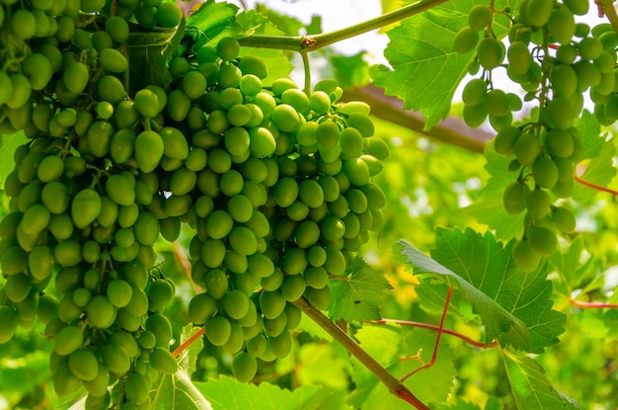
Could a parallel gripper set to 26 millimeters close around the green grape at column 148, row 150? (yes/no)
=> Yes.
What's the overall length of the green grape at column 148, row 150?
=> 17 millimeters.
If you measured from the camera, would the green grape at column 148, row 150 or the large grape leaf at column 495, row 287 be closer?
=> The green grape.
Checking: how far is the green grape at column 148, row 150 from the large grape leaf at column 495, row 287?
=> 307 millimeters.
